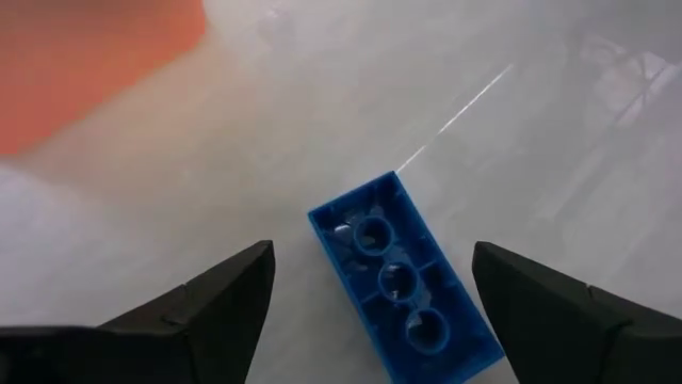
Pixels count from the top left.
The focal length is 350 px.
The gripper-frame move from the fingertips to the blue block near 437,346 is 18 millimeters to the right, 22 millimeters down and 16 millimeters back.
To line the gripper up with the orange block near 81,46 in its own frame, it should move 105 millimeters to the left and 64 millimeters up.
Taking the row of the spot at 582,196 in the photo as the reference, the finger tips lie below it.
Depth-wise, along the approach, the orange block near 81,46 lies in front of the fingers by 37 millimeters.
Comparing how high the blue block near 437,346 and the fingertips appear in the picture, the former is lower.
